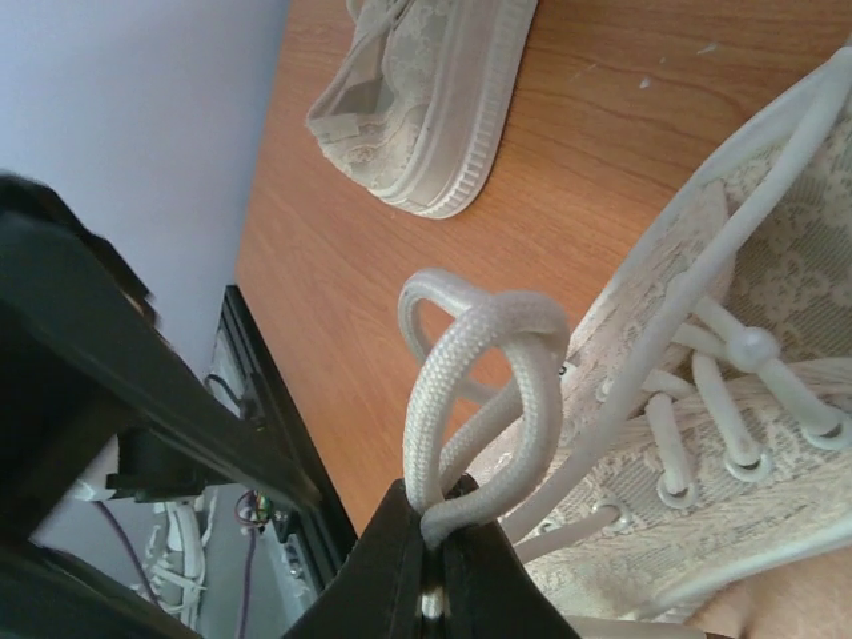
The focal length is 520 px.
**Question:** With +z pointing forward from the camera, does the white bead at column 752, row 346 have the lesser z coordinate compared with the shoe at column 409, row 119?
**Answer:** yes

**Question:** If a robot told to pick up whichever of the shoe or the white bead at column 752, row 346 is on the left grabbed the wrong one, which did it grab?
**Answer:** the white bead

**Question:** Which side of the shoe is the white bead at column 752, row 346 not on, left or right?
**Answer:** left

